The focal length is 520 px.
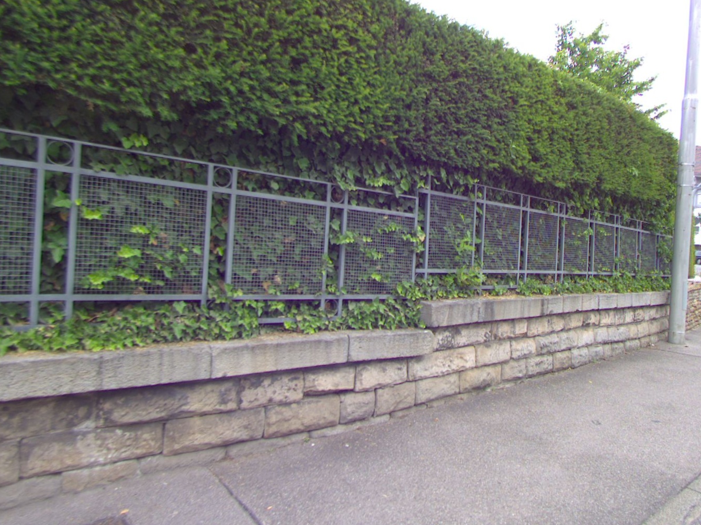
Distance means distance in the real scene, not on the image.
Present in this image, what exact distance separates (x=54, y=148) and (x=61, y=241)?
48 cm

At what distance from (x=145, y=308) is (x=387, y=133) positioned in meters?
2.03

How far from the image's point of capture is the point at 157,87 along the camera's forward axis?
9.53ft

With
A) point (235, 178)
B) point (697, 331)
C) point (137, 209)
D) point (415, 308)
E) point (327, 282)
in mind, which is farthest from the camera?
point (697, 331)

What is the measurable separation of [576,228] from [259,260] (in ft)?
14.2

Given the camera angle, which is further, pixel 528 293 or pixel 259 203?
pixel 528 293

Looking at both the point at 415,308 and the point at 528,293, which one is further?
the point at 528,293

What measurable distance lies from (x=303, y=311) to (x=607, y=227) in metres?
5.01

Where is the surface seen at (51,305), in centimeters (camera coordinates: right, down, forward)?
(-155, 21, 282)

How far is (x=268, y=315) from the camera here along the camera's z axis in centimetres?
353

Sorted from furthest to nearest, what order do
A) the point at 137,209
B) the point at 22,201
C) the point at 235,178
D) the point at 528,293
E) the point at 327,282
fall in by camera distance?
the point at 528,293, the point at 327,282, the point at 235,178, the point at 137,209, the point at 22,201

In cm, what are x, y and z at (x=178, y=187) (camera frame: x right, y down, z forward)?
(-104, -44, 323)

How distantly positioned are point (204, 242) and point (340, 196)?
1.11m

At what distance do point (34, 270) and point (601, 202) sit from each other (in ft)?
20.9

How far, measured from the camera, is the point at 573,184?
5974mm

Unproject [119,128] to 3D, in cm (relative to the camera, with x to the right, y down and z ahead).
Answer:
(-127, -72, 296)

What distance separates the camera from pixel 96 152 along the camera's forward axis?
9.66 ft

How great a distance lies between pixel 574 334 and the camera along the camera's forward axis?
18.9 ft

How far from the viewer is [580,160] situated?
19.1 feet

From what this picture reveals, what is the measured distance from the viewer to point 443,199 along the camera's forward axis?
4544mm

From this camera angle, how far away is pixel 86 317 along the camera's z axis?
287 cm

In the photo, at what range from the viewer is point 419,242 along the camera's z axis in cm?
431

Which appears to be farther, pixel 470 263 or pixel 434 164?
pixel 470 263
